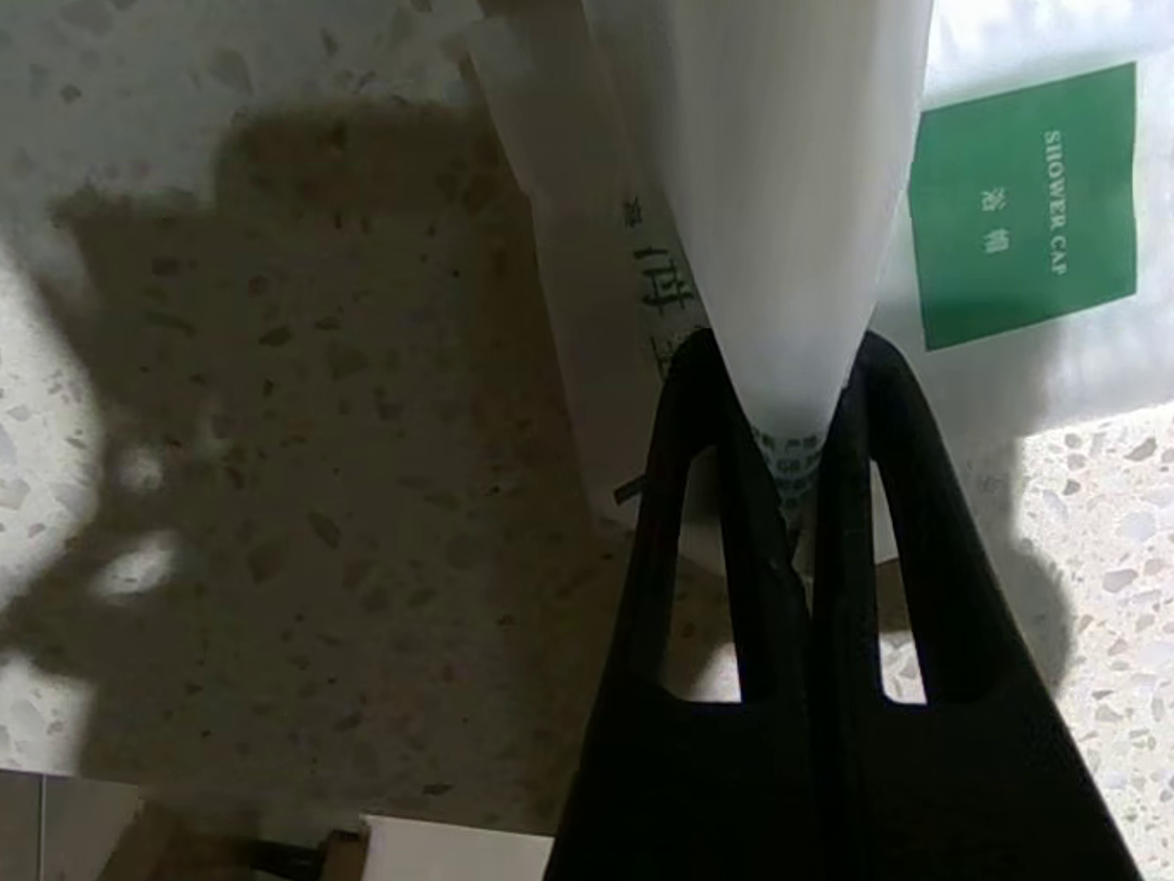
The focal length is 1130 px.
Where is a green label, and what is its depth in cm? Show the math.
Location: (1024, 152)
Edge pixels: (1003, 94), (1056, 316)
Size in pixels = sqrt((1056 - 1003)^2 + (316 - 94)^2) = 228 px
Real size: about 2.9 cm
Distance from the camera = focal length * real size / size in pixels = 1130 * 2.9 / 228 = 14.4 cm
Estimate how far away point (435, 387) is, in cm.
14.6
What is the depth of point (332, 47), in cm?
13.0
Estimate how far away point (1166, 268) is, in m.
0.147
